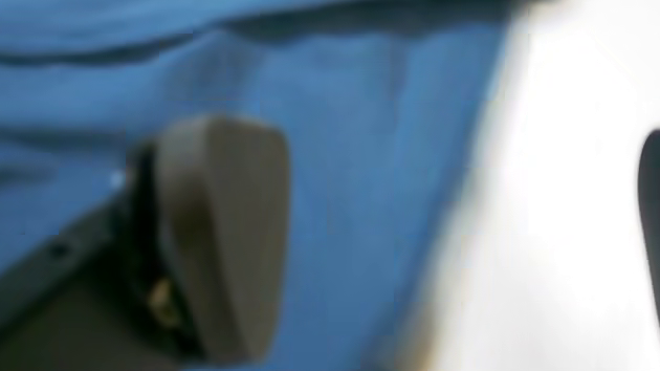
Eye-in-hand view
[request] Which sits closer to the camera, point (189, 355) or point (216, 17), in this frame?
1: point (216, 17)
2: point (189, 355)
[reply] 2
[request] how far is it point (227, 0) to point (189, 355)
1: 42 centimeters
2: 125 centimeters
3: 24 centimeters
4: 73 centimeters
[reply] 3
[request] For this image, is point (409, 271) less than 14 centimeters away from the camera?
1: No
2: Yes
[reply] 1
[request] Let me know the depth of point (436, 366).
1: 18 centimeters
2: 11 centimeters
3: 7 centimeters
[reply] 1
